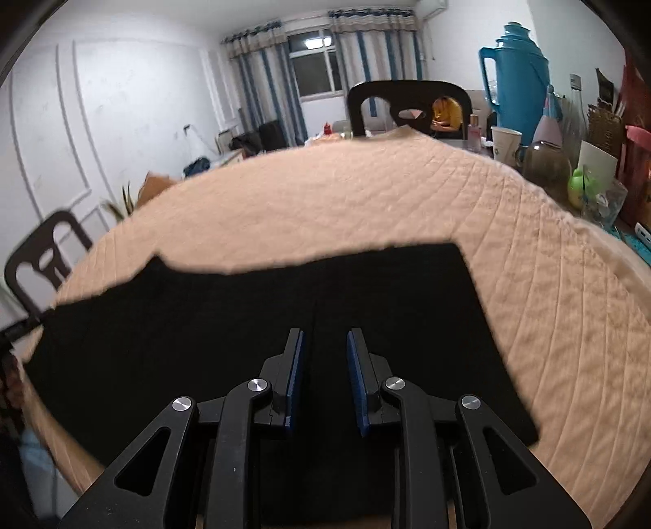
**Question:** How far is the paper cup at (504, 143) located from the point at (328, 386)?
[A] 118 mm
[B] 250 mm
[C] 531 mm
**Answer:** [C]

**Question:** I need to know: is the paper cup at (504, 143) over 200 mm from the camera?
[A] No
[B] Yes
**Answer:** [B]

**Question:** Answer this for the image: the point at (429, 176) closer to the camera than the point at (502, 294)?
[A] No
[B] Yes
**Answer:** [A]

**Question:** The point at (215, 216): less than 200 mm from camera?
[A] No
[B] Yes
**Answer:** [A]

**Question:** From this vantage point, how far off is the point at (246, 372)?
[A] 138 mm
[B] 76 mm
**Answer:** [A]

